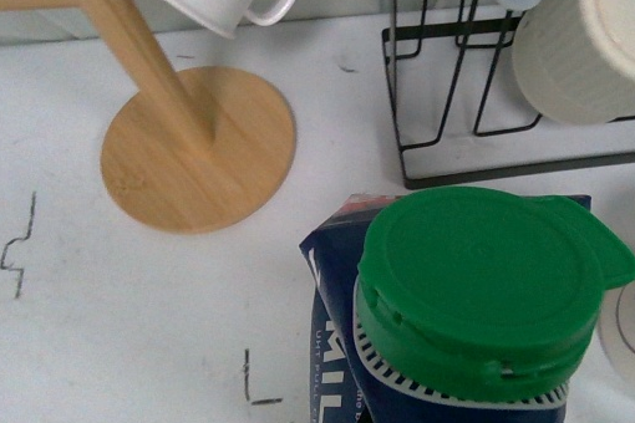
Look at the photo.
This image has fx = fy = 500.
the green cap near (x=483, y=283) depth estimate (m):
0.06
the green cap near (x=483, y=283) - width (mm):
30
